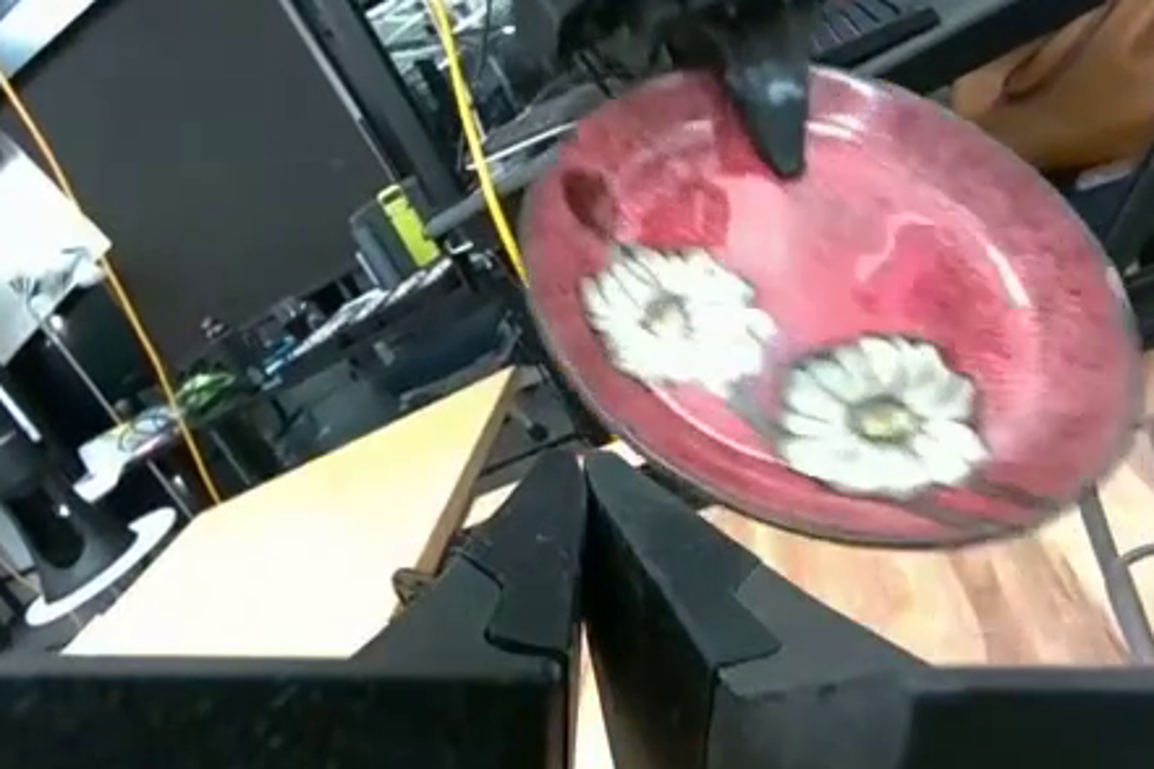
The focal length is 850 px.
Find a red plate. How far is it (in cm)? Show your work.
Location: (843, 336)
Edges: (568, 145), (1105, 471)
Size in the image = √((1105 − 568)² + (471 − 145)²) = 628 px
Real size ≈ 21.0 cm
Distance = focal length × real size ÷ size in the image = 850 × 21.0 ÷ 628 = 28.4 cm
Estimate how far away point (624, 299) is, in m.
0.31
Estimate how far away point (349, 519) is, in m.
1.17
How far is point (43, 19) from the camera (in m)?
3.11
